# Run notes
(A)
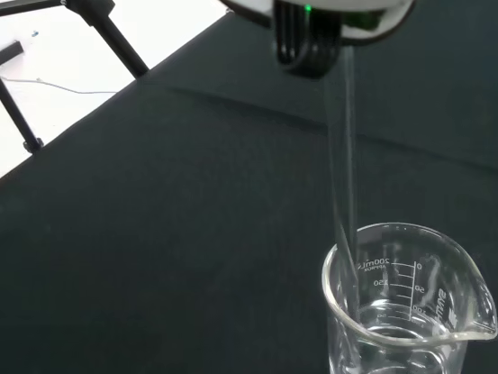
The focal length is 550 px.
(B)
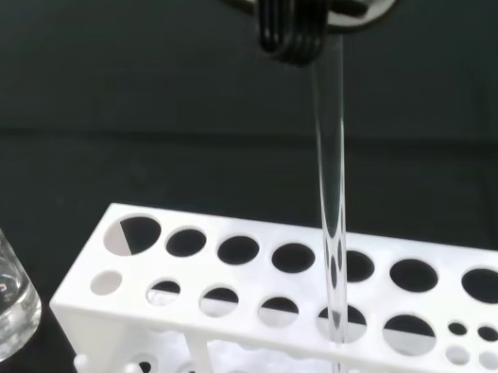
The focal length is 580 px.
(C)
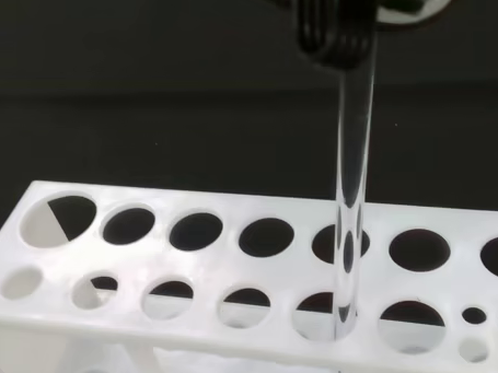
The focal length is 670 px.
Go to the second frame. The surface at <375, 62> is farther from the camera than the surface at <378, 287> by 12.1 inches.
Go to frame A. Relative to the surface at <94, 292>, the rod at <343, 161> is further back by 2.7 inches.
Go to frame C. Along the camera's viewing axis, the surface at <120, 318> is 9.4 inches out.
